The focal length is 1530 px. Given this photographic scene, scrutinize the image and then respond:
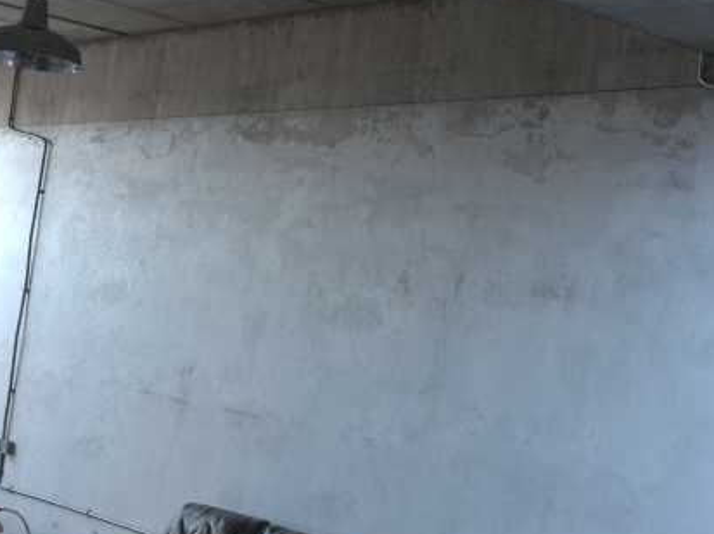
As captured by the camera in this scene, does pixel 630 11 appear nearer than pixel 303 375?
Yes

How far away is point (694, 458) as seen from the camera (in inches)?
249

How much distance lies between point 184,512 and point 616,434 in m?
2.89

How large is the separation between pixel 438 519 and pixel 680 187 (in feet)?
6.82

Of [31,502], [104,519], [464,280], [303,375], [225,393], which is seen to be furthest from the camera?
[31,502]

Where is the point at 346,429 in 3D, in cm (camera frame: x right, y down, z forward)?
(-5, 85, 811)

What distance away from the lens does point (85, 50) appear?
10.8m

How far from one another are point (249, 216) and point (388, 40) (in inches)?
57.1

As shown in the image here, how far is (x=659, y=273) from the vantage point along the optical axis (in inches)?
260

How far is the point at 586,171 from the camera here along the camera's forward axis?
7.00 m

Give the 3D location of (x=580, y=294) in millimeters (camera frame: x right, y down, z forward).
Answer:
(1017, 127, 6945)

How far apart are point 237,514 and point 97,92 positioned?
3.57 metres

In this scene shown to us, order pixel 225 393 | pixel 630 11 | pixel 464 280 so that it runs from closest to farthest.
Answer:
pixel 630 11 < pixel 464 280 < pixel 225 393

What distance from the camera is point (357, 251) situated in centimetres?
823

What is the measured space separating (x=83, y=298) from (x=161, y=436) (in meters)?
1.39

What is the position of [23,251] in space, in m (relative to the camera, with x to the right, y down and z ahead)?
(-2.34, -0.12, 11.12)

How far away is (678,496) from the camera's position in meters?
6.37

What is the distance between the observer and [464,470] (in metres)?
7.39

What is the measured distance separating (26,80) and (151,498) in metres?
3.60

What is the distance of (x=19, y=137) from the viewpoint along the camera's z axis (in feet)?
37.4

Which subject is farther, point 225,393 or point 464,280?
point 225,393

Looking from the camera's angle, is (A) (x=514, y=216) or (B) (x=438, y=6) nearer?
(A) (x=514, y=216)

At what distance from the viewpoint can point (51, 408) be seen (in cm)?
1052
